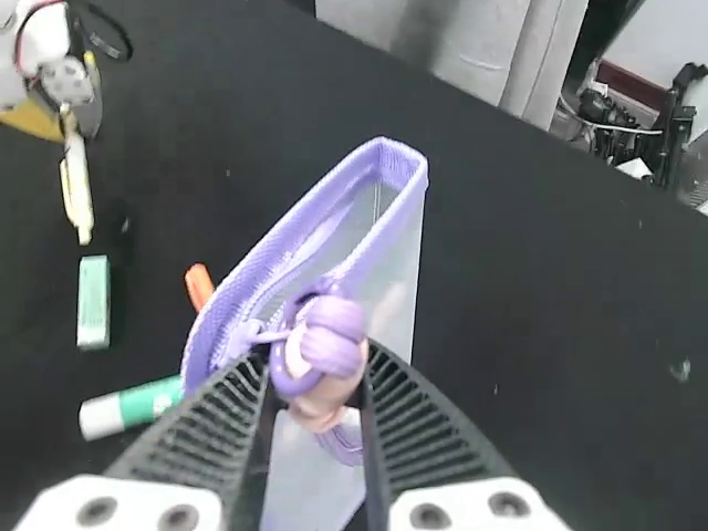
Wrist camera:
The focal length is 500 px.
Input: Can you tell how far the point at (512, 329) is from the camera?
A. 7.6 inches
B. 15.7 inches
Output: B
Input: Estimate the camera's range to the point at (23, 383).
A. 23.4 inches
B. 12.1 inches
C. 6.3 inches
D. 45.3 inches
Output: B
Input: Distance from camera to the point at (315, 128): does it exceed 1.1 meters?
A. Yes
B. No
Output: B
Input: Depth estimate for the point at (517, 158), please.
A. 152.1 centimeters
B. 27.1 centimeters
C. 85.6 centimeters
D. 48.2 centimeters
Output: D
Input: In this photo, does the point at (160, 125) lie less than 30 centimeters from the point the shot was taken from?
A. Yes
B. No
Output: B
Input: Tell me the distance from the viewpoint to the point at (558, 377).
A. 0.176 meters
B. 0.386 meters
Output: B
